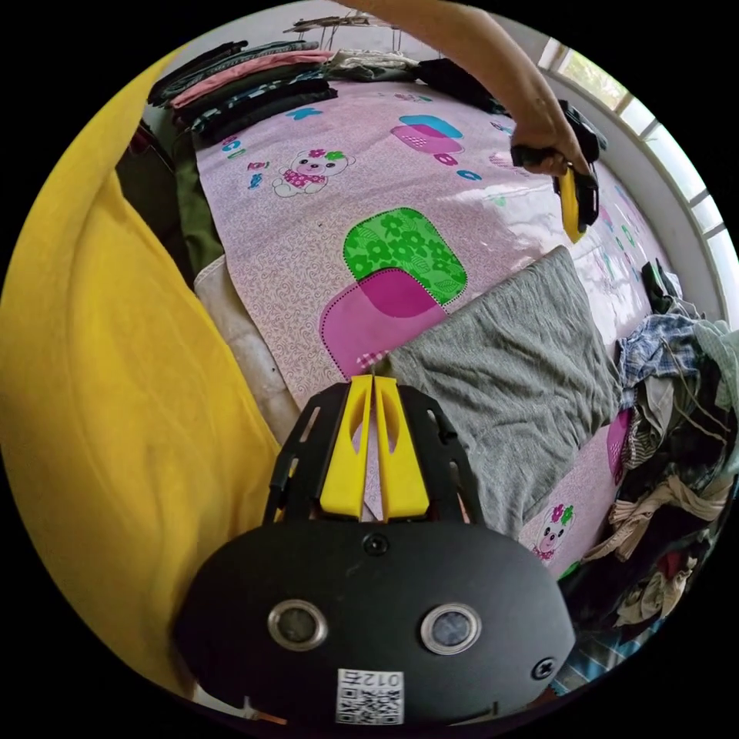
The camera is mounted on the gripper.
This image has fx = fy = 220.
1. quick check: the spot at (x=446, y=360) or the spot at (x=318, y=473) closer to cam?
the spot at (x=318, y=473)
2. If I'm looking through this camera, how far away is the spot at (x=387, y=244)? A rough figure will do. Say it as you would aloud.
two hundred twenty-five millimetres
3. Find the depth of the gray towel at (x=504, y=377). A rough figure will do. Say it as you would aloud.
two hundred eleven millimetres
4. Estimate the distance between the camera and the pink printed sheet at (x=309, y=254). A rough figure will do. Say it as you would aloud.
two hundred eighteen millimetres
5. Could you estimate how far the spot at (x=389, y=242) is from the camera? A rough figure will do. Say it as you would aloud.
two hundred twenty-six millimetres
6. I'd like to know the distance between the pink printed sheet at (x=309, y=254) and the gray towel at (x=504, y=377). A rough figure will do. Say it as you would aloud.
two hundred fifty-nine millimetres
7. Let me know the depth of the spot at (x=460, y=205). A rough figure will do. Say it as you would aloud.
two hundred thirty-four millimetres
